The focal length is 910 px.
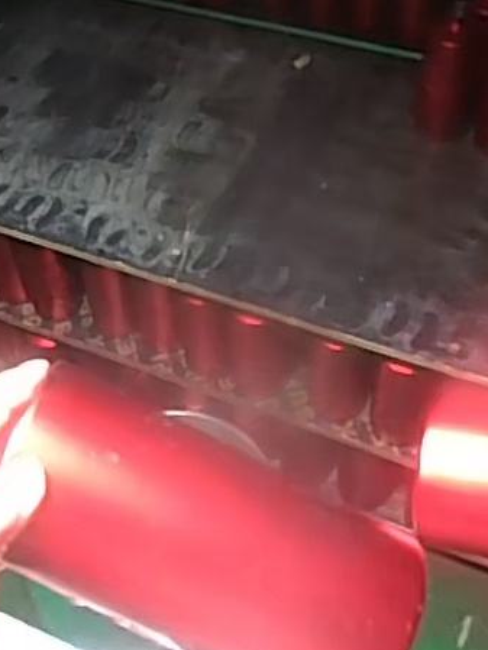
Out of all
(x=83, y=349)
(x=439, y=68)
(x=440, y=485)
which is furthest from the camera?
(x=83, y=349)

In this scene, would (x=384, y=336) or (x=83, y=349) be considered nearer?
(x=384, y=336)

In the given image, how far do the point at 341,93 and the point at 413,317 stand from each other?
1.582 ft

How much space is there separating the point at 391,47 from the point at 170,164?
46.5 centimetres

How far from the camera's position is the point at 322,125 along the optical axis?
55.51 inches

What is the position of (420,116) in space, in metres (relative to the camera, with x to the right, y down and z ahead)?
(0.272, -0.322, 1.384)

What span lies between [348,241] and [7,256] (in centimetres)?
55.0

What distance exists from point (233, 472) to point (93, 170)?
1.823ft

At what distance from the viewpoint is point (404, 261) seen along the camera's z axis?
47.86 inches

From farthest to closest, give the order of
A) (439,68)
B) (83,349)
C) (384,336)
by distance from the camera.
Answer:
1. (83,349)
2. (439,68)
3. (384,336)

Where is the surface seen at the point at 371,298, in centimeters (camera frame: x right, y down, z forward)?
(16.4, -3.5, 117.7)

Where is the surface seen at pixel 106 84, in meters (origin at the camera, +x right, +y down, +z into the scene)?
(-0.231, -0.405, 1.493)

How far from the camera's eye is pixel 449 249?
1228 millimetres

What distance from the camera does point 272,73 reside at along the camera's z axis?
1498 mm

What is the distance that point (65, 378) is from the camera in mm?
1566

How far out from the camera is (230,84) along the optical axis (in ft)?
4.869

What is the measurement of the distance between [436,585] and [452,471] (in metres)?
1.237

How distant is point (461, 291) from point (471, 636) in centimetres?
68.5

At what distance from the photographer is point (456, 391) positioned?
1.134 m

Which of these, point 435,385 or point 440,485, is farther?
point 435,385

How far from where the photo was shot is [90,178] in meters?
1.353

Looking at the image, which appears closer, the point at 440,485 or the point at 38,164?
the point at 440,485

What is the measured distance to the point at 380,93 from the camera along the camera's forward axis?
1.452m
